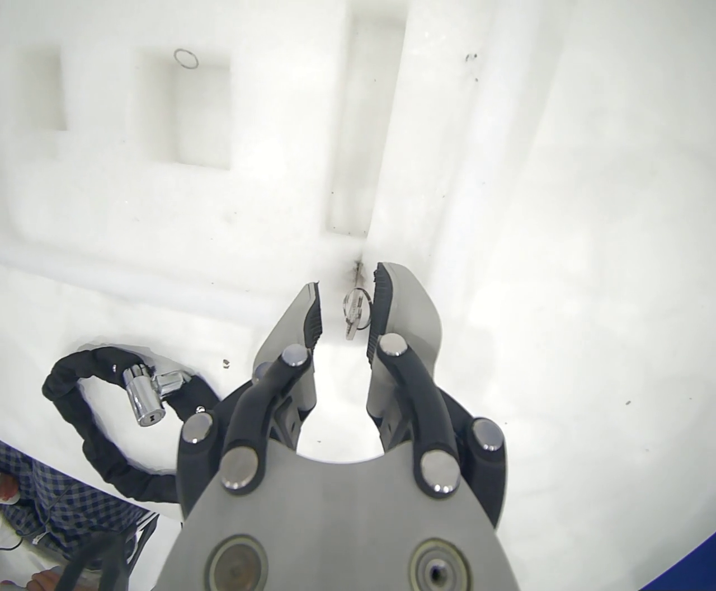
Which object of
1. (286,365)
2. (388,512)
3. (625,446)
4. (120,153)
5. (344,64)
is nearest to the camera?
(388,512)

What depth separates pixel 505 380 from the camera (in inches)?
7.39

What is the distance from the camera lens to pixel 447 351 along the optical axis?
185mm

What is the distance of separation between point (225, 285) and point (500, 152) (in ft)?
0.496

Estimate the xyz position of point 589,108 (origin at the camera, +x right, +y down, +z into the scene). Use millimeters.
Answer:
(119, -89, 121)

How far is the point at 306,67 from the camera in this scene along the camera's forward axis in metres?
0.109

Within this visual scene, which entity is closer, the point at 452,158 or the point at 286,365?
the point at 286,365

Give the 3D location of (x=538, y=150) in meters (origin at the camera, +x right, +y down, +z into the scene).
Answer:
(0.098, -0.070, 0.132)

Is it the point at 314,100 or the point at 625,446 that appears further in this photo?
the point at 625,446

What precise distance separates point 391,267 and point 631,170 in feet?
0.476

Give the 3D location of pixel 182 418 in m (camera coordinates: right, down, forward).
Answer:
(-0.141, 0.111, 0.215)

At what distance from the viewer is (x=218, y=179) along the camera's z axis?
0.432 ft

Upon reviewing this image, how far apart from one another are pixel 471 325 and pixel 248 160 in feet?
0.536

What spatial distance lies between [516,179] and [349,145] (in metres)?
0.092

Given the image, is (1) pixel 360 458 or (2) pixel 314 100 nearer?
(2) pixel 314 100

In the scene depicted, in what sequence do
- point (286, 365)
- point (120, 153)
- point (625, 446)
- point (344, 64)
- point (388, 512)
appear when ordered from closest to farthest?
point (388, 512), point (286, 365), point (344, 64), point (120, 153), point (625, 446)

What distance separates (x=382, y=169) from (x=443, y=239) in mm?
43

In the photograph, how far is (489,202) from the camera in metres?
0.145

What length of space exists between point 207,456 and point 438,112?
0.142m

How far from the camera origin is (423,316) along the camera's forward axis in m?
0.094

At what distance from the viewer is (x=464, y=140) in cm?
10.9

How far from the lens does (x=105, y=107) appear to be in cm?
12.3

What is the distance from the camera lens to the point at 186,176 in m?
0.133
